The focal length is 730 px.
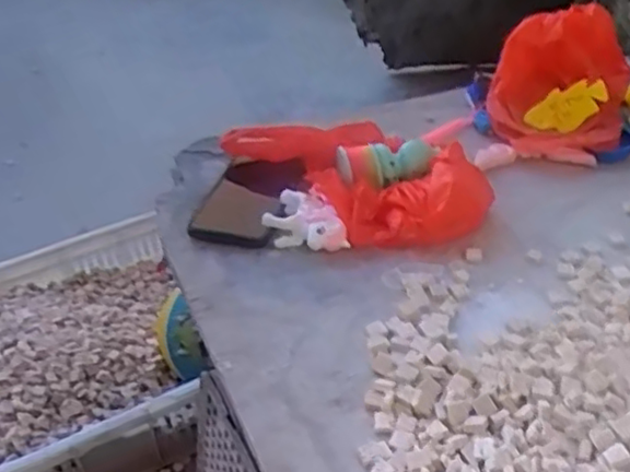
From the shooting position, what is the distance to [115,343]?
1155 mm

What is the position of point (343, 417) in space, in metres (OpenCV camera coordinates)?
(0.023, 0.141, 0.563)

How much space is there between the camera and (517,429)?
0.520m

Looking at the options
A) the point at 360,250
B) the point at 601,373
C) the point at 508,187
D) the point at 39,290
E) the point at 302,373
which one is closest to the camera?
the point at 601,373

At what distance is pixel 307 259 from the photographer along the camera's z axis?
0.720 metres

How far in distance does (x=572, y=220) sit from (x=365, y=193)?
0.725 ft

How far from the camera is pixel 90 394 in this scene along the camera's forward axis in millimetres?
1083

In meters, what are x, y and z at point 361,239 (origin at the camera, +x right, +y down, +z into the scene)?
(0.046, 0.004, 0.721)

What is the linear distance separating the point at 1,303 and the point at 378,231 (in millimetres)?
766

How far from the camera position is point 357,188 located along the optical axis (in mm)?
752

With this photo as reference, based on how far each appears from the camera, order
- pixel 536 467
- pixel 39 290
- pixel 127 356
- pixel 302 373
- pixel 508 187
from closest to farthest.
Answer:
1. pixel 536 467
2. pixel 302 373
3. pixel 508 187
4. pixel 127 356
5. pixel 39 290

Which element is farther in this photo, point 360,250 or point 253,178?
point 253,178

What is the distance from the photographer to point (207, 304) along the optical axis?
0.678 meters

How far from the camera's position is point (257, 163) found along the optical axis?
84.8cm

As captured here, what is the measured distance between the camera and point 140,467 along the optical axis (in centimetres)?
111.8

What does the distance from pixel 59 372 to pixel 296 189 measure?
1.686 feet

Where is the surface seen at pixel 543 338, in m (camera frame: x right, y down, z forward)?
(0.194, 0.087, 0.606)

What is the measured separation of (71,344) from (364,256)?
590 mm

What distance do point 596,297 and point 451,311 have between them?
136 millimetres

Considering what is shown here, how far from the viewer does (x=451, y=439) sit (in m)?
0.525

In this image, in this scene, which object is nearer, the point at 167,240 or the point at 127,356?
the point at 167,240

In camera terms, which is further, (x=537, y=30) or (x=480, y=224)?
(x=537, y=30)

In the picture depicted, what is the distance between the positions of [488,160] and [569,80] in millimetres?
135
